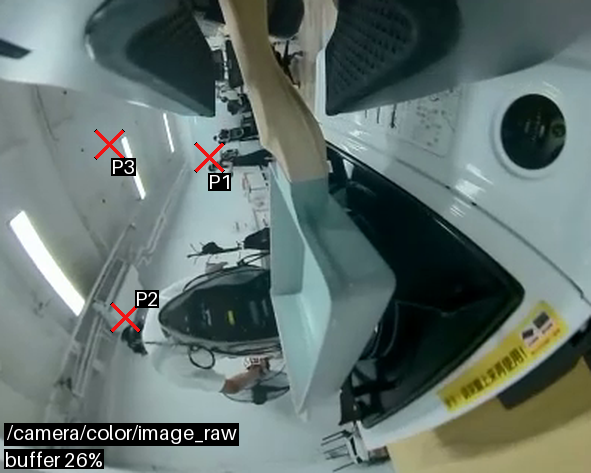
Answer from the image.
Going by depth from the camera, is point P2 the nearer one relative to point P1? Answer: Yes.
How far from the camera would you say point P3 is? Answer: Approximately 11.1 feet.
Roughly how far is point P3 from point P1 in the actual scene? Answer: Approximately 8.9 feet.
